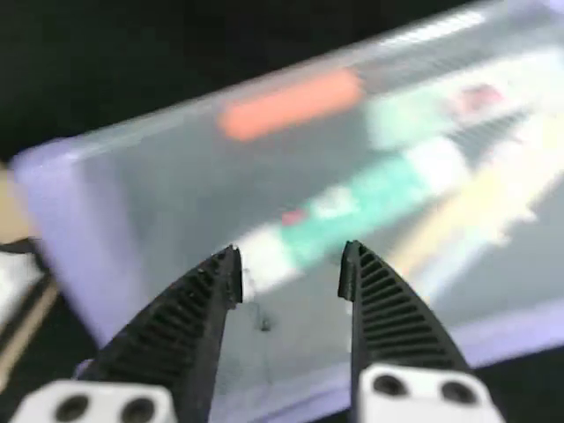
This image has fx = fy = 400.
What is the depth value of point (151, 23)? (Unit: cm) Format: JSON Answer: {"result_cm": 13.1}
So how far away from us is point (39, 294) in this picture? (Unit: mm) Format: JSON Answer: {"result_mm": 155}
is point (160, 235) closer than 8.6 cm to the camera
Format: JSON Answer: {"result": false}
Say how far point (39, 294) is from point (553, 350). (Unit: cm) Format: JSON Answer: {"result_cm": 20.5}
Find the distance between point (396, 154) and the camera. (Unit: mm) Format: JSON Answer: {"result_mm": 144}
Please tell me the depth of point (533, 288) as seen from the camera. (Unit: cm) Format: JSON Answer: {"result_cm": 15.5}
